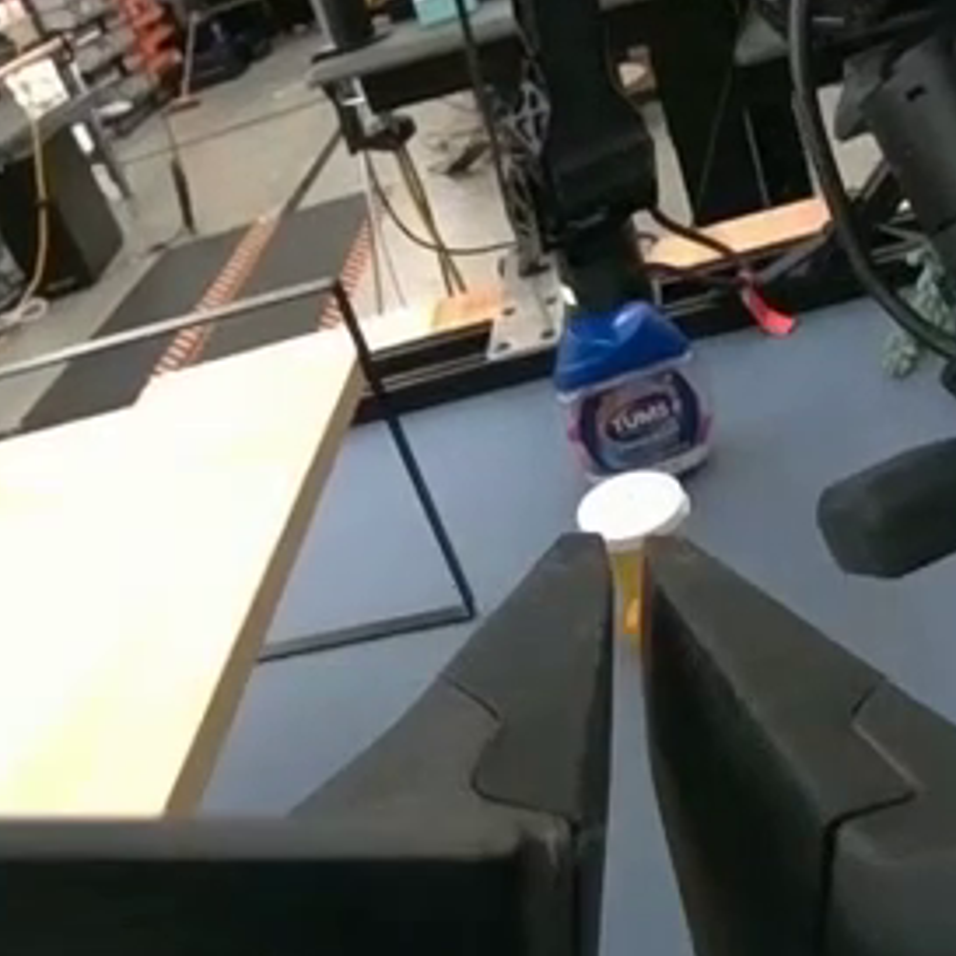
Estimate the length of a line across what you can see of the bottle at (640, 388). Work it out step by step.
Actual size: about 6.8 cm
Edges: (560, 399), (696, 382)
Size in pixels = sqrt((696 - 560)^2 + (399 - 382)^2) = 137 px
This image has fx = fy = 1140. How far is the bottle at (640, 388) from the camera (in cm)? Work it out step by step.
Distance = focal length * actual size / size in pixels = 1140 * 6.8 / 137 = 56.6 cm
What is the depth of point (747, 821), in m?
0.07
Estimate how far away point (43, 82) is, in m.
4.00
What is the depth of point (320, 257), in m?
3.33
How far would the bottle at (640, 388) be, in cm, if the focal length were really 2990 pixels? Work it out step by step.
Distance = focal length * actual size / size in pixels = 2990 * 6.8 / 137 = 148.4 cm
